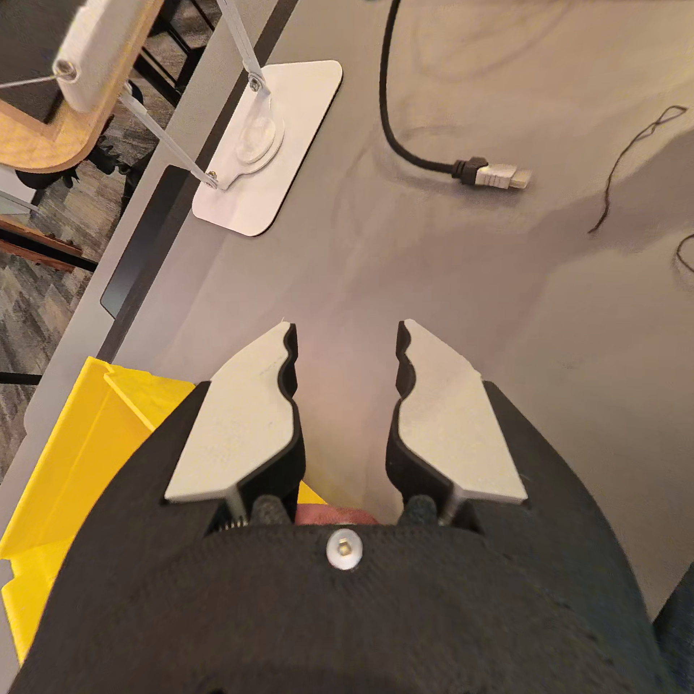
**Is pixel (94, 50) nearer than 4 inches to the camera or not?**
No.

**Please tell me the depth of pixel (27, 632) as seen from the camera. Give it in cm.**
Seen from the camera, pixel (27, 632) lies at a depth of 23.1 centimeters.

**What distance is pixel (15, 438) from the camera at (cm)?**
Seen from the camera, pixel (15, 438) lies at a depth of 203.7 centimeters.

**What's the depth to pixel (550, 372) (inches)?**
The estimated depth of pixel (550, 372) from the camera is 7.6 inches.

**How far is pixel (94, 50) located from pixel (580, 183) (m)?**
A string stretched from pixel (94, 50) to pixel (580, 183) would measure 0.351 meters.

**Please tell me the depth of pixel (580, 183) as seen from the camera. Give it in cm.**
Pixel (580, 183) lies at roughly 20.8 centimeters from the camera.

